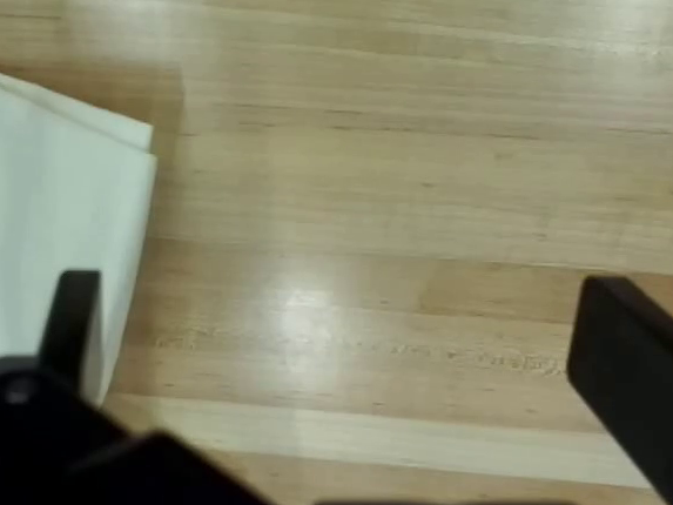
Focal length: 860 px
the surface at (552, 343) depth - 38.2 centimetres.
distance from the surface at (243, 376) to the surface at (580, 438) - 14.9 centimetres.
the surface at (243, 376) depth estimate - 37.9 centimetres.
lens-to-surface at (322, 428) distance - 39.3 centimetres.
